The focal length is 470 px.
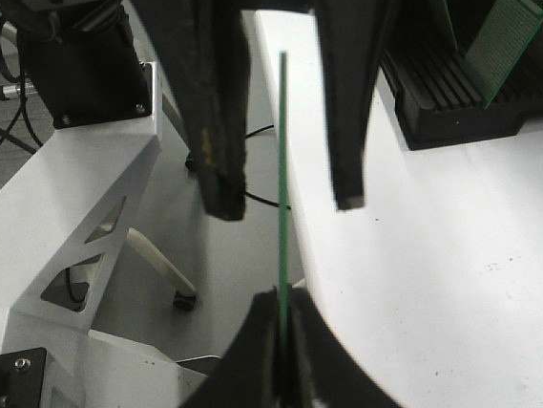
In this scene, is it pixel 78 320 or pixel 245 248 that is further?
pixel 245 248

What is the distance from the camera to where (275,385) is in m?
0.083

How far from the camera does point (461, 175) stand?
15.07 inches

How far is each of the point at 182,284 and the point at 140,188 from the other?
652 millimetres

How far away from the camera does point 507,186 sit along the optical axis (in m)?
0.372

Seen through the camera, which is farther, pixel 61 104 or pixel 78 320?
pixel 78 320

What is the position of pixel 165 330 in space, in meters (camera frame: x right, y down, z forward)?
(-0.258, 0.307, 1.157)

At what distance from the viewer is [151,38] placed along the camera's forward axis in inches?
4.49

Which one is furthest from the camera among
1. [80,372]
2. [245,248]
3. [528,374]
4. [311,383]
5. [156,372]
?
[245,248]

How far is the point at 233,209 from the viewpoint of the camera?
0.403 feet

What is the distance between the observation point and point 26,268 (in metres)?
0.446

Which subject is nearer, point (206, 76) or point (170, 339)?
point (206, 76)

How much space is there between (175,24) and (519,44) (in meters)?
0.326

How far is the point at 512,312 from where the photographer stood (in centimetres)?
31.1

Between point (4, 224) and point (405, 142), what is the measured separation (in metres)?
0.380

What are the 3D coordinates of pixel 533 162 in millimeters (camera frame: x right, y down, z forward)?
(214, -34, 385)

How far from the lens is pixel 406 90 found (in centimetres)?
40.9

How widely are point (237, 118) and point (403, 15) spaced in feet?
1.376

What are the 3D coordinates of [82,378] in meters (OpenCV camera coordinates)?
(-0.203, 0.187, 0.513)

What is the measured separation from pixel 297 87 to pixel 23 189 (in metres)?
0.282

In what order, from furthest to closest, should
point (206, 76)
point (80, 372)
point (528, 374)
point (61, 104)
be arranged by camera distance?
point (80, 372), point (61, 104), point (528, 374), point (206, 76)

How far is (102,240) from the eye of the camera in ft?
1.575

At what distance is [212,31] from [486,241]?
0.297m
